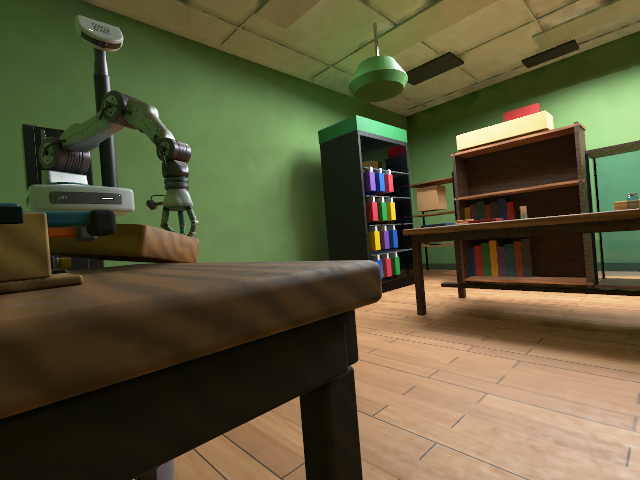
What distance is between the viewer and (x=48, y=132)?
44.79 inches

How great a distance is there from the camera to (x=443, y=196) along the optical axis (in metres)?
5.903

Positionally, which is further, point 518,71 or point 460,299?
point 518,71

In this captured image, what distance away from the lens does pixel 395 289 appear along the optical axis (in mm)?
4995

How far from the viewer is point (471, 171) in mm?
5149

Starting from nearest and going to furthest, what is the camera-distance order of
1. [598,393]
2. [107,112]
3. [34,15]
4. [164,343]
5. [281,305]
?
[164,343], [281,305], [107,112], [598,393], [34,15]

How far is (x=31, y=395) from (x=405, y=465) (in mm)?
1337

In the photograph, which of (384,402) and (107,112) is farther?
(384,402)

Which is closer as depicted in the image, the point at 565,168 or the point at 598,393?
the point at 598,393

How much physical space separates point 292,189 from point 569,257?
3.904 m

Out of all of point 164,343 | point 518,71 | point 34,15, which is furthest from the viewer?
point 518,71

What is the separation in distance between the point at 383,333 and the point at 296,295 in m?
2.690

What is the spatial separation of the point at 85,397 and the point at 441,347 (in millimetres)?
2480

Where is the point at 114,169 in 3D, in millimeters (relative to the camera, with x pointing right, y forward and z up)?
(-765, 1253, 263)

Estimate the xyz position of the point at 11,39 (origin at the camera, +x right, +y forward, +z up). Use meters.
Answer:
(-2.832, 3.089, 1.841)

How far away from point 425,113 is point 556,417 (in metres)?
7.093

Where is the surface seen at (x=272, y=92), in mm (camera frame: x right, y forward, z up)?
(-724, 5130, 2249)

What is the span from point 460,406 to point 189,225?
11.639 feet

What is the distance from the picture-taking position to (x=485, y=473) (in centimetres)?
113.1

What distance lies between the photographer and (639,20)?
4.639 meters

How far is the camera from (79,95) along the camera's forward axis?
342.6 centimetres

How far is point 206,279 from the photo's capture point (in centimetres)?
31.2

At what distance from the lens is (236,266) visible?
47.7 cm
